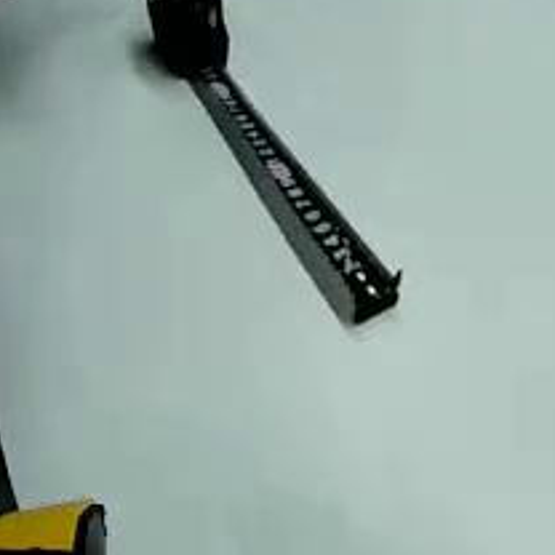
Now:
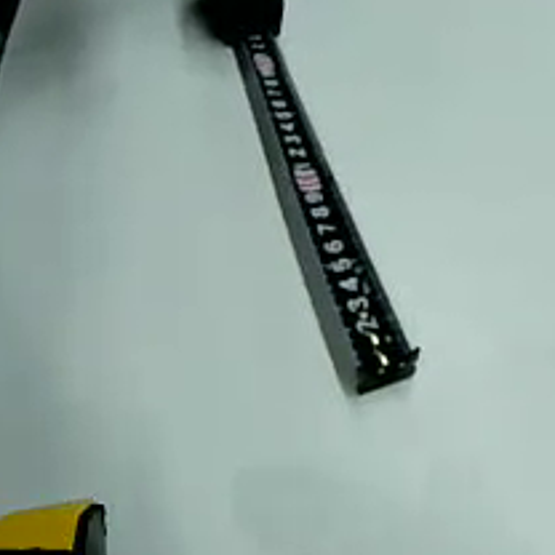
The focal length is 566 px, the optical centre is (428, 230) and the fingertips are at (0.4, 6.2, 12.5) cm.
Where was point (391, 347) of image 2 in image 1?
[378, 280]
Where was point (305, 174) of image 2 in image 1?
[278, 168]
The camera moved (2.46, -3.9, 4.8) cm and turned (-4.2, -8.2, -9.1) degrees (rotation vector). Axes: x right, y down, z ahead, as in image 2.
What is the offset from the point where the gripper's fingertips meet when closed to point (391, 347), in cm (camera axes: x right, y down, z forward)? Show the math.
Match in image 1: (378, 280)
Lens distortion: small
With the camera's turn undone = (378, 280) rotated by (4.2, 8.2, 9.1) degrees = (455, 236)
Shift in y = 236 - 347 = -111 px
Pixels from centre = 236 - 230 = 6 px
Depth = (focal length × move down - pixels from centre × move ahead) / shift = (566 × (-3.9) - 6 × 4.8) / (-111) = (-2207.4 - 28.8) / (-111) = -2236.2 / (-111) = 20.1 cm
Right of the camera = (x - centre x) × depth / focal length = (391 - 428) × 20.1 / 566 = -1.3 cm
Down from the camera = (y - centre y) × depth / focal length = (347 - 230) × 20.1 / 566 = 4.2 cm
From the fingertips = (right, down, depth) - fingertips = (-1.3, 4.2, 20.1) - (0.4, 6.2, 12.5) = (-1.7, -2.0, 7.6) cm
Between the fingers? no
